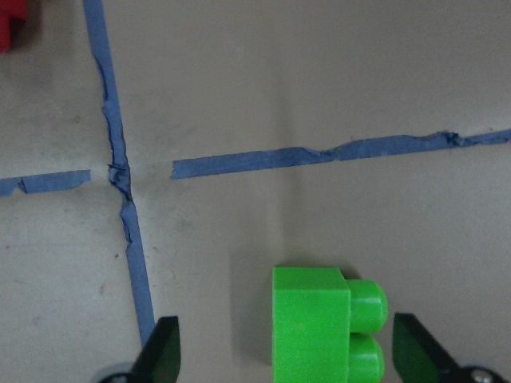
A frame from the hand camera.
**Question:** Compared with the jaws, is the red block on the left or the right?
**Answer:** left

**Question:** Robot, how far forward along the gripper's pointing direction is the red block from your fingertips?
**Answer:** ~4 cm

